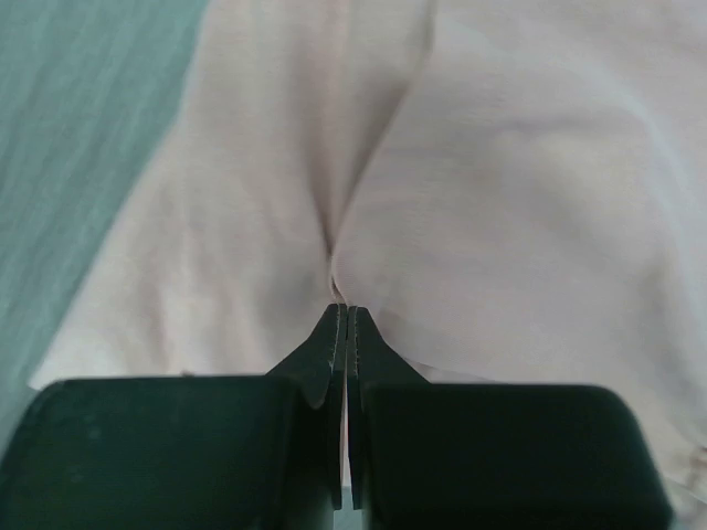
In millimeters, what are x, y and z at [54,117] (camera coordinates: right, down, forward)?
(-99, -48, 141)

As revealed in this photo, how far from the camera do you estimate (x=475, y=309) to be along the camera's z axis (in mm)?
160

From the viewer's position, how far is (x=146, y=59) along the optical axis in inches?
5.40

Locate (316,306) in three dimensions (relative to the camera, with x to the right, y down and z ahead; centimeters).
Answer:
(-1.4, 1.5, 15.9)

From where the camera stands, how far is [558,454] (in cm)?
3.1

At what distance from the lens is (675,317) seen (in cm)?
16.0

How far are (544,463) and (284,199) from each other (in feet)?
0.420

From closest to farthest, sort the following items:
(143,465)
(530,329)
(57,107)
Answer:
1. (143,465)
2. (57,107)
3. (530,329)

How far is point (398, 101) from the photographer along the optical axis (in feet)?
0.463

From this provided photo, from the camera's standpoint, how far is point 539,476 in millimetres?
30

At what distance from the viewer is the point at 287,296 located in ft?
0.515

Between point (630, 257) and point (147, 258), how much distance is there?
6.83 inches

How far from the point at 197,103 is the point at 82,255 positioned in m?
0.071

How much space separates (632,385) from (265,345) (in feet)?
0.475

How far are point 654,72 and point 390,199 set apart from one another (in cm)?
9.7

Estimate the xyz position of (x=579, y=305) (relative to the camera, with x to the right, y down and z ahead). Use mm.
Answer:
(84, 15, 161)

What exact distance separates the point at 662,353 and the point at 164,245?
19.1 centimetres

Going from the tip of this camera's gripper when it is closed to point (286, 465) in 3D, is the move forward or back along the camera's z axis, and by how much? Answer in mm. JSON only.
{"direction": "back", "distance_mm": 111}

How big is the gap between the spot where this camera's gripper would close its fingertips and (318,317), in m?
0.015

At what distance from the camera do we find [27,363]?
0.558 feet

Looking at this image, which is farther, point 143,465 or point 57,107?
point 57,107

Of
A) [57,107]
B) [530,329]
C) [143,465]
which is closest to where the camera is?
[143,465]

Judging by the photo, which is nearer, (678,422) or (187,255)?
(187,255)

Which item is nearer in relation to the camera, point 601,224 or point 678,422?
point 601,224

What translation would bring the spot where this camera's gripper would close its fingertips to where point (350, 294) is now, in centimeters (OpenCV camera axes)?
(0.1, -0.7, 0.7)

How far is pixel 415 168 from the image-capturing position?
147 millimetres

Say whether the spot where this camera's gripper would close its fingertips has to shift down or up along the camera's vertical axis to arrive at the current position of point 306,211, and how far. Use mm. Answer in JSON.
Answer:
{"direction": "up", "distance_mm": 36}
